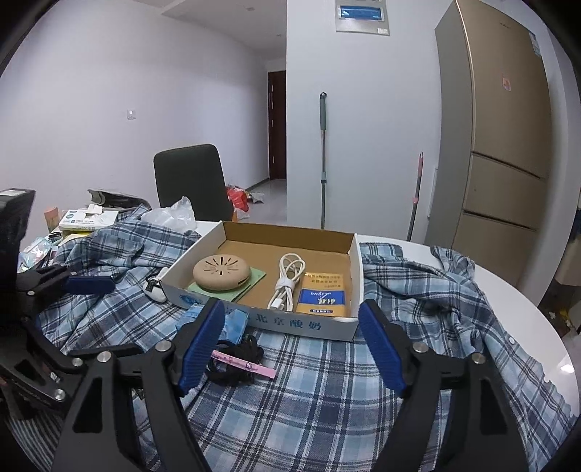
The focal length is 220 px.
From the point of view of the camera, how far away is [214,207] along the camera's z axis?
3.785 ft

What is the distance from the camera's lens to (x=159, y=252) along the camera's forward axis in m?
0.338

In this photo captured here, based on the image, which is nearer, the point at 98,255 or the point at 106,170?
the point at 98,255

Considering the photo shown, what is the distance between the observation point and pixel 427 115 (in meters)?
0.952

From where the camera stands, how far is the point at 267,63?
3180 mm

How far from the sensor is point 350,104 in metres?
1.082

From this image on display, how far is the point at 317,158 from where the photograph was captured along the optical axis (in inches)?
50.79

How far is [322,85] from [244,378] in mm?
1406

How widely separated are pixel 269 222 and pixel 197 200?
138.5cm

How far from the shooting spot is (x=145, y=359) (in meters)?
0.062

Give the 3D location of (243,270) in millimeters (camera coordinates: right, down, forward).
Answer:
(-61, 38, 292)

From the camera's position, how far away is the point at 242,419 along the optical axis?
14.1 cm

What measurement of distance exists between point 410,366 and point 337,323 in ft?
0.469

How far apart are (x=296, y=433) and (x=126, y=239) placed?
0.393 meters

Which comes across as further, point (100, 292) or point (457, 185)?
point (457, 185)

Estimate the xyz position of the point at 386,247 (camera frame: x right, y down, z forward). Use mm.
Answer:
(184, 9, 394)

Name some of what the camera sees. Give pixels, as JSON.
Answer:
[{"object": "round white table", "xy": [513, 305]}]

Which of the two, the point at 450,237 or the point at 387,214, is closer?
the point at 450,237
